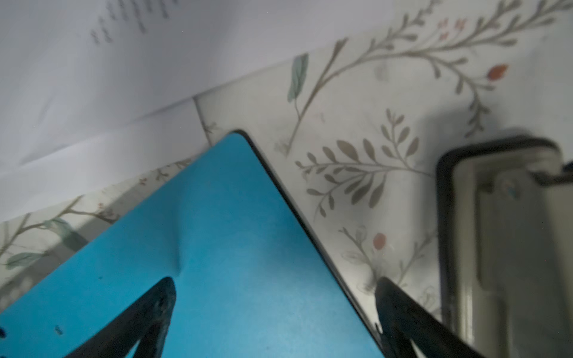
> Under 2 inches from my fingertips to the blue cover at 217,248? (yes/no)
yes
